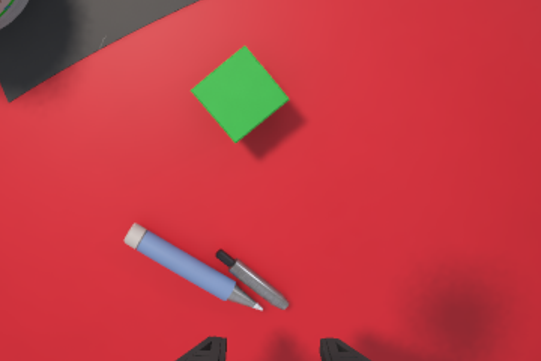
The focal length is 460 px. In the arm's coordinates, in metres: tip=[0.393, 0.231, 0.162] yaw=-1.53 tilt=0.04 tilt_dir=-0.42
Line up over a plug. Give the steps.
Plug: at (253, 280)
Spot straight below the gripper: (265, 268)
Error right in the image ≈ -0.006 m
Error up in the image ≈ -0.005 m
Image right, in the arm's axes = (cos(yaw), sin(yaw)) = (cos(-1.53), sin(-1.53)) = (0.041, -0.999)
Image up, in the arm's axes = (-sin(yaw), cos(yaw)) = (0.999, 0.041)
Move = error right · image right + error up · image up = -0.006 · (0.041, -0.999) + (-0.005) · (0.999, 0.041) = (-0.005, 0.006) m
New position = tip + move = (0.393, 0.231) + (-0.005, 0.006) = (0.388, 0.237) m
Distance to move = √((-0.005)² + 0.006²) = 0.008 m
Lined up already (within 0.02 m)? 0.008 < 0.02, so yes
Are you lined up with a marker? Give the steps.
Marker: at (187, 266)
Spot straight below the gripper: (265, 268)
Error right in the image ≈ -0.043 m
Error up in the image ≈ 0.005 m
Image right, in the arm's axes = (cos(yaw), sin(yaw)) = (cos(-1.53), sin(-1.53)) = (0.041, -0.999)
Image up, in the arm's axes = (-sin(yaw), cos(yaw)) = (0.999, 0.041)
Move = error right · image right + error up · image up = -0.043 · (0.041, -0.999) + 0.005 · (0.999, 0.041) = (0.003, 0.043) m
New position = tip + move = (0.393, 0.231) + (0.003, 0.043) = (0.396, 0.274) m
Distance to move = √(0.003² + 0.043²) = 0.043 m
Lined up (within 0.02 m)? 0.043 ≥ 0.02, so no
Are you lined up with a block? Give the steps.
Block: at (239, 94)
Spot straight below the gripper: (265, 268)
Error right in the image ≈ -0.015 m
Error up in the image ≈ 0.096 m
Image right, in the arm's axes = (cos(yaw), sin(yaw)) = (cos(-1.53), sin(-1.53)) = (0.041, -0.999)
Image up, in the arm's axes = (-sin(yaw), cos(yaw)) = (0.999, 0.041)
Move = error right · image right + error up · image up = -0.015 · (0.041, -0.999) + 0.096 · (0.999, 0.041) = (0.095, 0.019) m
New position = tip + move = (0.393, 0.231) + (0.095, 0.019) = (0.488, 0.250) m
Distance to move = √(0.095² + 0.019²) = 0.097 m
Lined up (within 0.02 m)? 0.097 ≥ 0.02, so no
